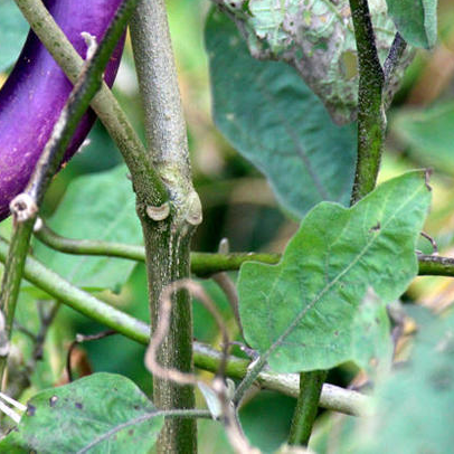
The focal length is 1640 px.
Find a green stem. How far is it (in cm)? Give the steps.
Pixel: (306, 407)
Endpoints: (295, 445), (318, 370)
Span in pixels = √((318 − 295)² + (445 − 370)²) = 78 px
Actual span ≈ 3.0 cm
Depth = focal length × actual span / span in pixels = 1640 × 3.0 / 78 = 63.1 cm
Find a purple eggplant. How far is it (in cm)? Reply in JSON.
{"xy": [36, 74], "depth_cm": 63.6}
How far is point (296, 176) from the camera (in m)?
0.784
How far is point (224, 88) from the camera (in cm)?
78.6
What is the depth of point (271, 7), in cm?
70.1
